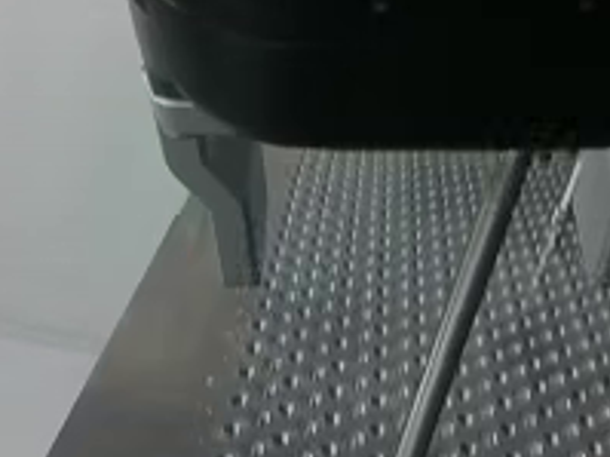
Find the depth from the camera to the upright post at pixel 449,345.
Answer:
Close to 0.33 m.
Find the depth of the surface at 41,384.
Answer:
Close to 1.41 m.
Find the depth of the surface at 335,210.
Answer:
Close to 0.58 m.
